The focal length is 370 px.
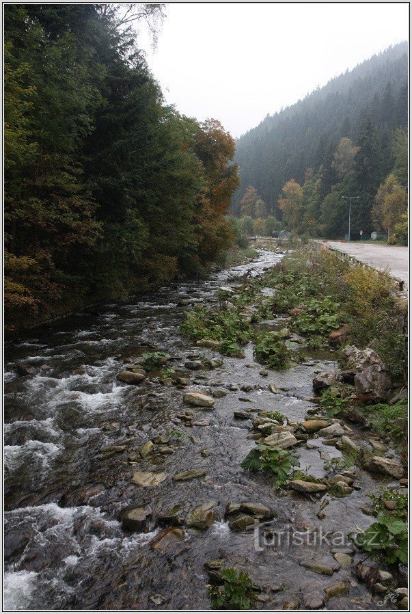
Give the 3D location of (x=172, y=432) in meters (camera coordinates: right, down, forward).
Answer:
(-0.57, 2.15, 6.40)

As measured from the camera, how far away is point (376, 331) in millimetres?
8977

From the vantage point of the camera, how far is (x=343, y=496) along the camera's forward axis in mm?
4719

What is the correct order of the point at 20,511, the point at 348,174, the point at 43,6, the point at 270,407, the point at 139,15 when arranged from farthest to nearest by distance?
the point at 348,174
the point at 139,15
the point at 43,6
the point at 270,407
the point at 20,511

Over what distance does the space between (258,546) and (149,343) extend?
8.08 meters

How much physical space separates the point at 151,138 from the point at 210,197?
13143 millimetres

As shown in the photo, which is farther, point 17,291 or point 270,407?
point 17,291

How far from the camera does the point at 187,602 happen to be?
3.38 m

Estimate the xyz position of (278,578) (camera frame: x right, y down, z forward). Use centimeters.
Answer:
(69, 258, 355)

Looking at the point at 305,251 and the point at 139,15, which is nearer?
the point at 139,15

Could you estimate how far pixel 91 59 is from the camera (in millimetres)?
14617

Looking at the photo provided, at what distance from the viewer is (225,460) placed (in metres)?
5.62

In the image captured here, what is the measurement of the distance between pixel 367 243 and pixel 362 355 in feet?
130

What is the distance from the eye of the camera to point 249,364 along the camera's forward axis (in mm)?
9953

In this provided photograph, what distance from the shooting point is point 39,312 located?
13094mm

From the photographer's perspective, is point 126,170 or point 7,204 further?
point 126,170

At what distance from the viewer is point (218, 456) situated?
5.74 meters

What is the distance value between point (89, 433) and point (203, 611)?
389 cm

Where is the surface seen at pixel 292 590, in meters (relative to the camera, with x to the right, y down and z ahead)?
(0.79, 2.59, 3.41)

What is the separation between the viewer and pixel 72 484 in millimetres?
5047

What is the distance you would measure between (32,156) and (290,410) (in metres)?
9.60

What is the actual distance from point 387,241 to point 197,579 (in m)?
44.8

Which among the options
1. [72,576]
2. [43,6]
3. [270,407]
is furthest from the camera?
[43,6]
